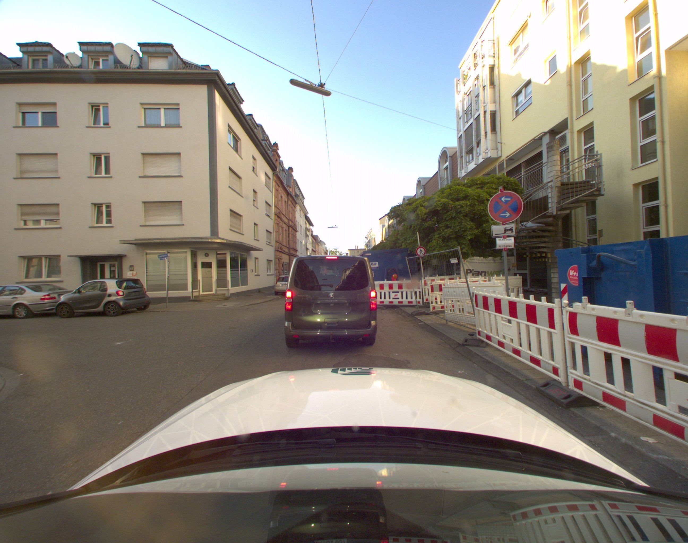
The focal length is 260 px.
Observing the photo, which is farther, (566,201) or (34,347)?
(566,201)

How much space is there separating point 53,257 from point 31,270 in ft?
4.98

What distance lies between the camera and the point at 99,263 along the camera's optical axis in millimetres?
14661

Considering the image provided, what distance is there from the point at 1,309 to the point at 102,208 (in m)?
6.17

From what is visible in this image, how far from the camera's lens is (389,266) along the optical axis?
12449 millimetres

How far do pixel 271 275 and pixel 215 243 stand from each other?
11150 mm

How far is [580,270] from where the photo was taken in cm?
400

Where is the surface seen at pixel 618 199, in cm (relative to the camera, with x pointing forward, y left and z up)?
(909, -951, 245)

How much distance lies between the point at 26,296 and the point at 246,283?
9.90 metres

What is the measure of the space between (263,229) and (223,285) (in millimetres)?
8560

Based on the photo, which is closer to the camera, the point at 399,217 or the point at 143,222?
the point at 399,217

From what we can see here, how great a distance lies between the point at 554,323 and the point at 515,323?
831 millimetres

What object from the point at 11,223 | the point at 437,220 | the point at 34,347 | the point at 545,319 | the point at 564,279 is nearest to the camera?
the point at 545,319

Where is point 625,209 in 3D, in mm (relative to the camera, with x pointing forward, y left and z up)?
(8839, -9510, 2052)

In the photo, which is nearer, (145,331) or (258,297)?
(145,331)

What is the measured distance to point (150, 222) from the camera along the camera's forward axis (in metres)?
14.5

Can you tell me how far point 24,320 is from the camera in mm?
10157

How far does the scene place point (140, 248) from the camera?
1429 centimetres

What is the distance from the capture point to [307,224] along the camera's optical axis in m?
54.9

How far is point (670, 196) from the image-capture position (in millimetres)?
7687

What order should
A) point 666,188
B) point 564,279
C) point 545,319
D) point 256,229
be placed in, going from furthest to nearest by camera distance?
point 256,229 → point 666,188 → point 564,279 → point 545,319

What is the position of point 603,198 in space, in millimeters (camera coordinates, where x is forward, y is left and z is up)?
(9577, -9487, 2628)

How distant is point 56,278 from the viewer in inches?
563
